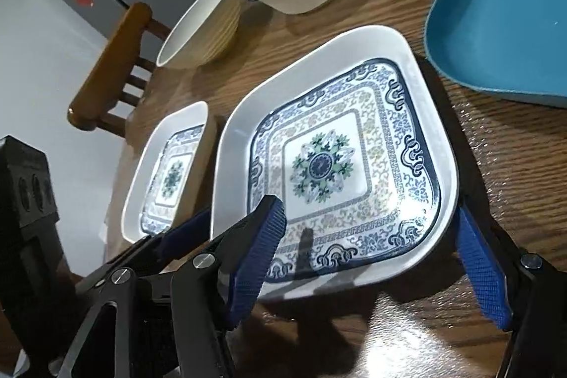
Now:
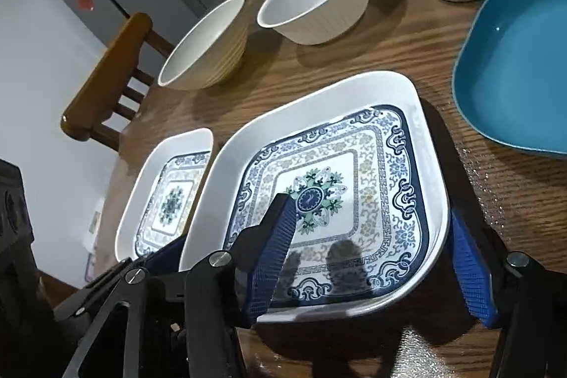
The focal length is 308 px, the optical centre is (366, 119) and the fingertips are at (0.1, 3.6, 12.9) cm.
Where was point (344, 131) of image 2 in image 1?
[342, 90]
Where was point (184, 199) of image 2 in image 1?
[183, 171]
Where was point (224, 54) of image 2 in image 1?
[217, 31]
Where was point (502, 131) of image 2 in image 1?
[477, 78]
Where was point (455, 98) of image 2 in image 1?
[428, 50]
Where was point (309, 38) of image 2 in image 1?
[297, 7]
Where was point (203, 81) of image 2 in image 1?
[199, 58]
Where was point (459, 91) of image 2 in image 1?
[432, 43]
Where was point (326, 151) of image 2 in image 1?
[328, 114]
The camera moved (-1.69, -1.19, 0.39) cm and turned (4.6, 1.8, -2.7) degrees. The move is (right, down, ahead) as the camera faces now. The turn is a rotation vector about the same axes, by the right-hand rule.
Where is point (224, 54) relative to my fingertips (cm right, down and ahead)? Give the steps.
In image 1: (217, 31)
Lens distortion: too large to triangulate
Estimated depth ~ 28.4 cm
Right of the camera ~ -14.5 cm
Down from the camera ~ -6.6 cm
From the fingertips = (right, down, depth) - fingertips = (-14.5, -6.6, 28.4) - (0.1, 3.6, 12.9) = (-14.6, -10.2, 15.5) cm
Is that point where the fingertips would close? no
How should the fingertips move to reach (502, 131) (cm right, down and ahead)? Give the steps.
In image 1: (477, 78)
Lens distortion: too large to triangulate
Estimated depth ~ 14.4 cm
Right of the camera ~ 6.8 cm
Down from the camera ~ 0.6 cm
From the fingertips = (right, down, depth) - fingertips = (6.8, 0.6, 14.4) - (0.1, 3.6, 12.9) = (6.7, -3.0, 1.5) cm
Is that point where the fingertips would close? no
